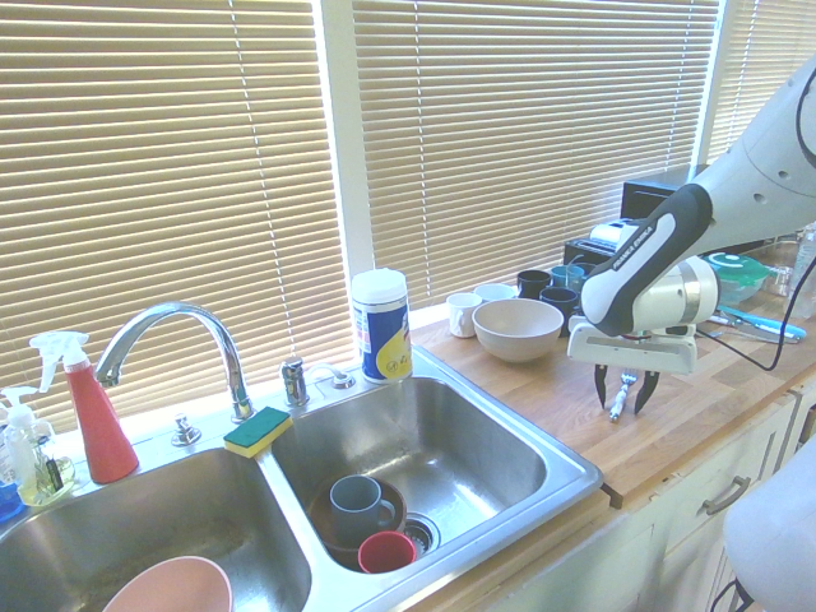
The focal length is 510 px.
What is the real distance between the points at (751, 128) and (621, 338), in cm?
40.6
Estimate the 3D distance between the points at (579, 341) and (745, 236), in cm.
36.9
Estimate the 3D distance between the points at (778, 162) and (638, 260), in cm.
17.5
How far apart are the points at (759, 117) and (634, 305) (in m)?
0.250
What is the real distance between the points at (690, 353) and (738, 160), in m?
0.395
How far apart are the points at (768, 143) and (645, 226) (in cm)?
14.8
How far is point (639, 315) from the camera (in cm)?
65.7
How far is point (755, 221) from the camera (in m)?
0.494
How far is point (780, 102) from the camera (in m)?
0.441
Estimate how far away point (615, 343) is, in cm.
83.8
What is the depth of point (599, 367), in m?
0.872
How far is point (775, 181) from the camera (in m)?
0.463
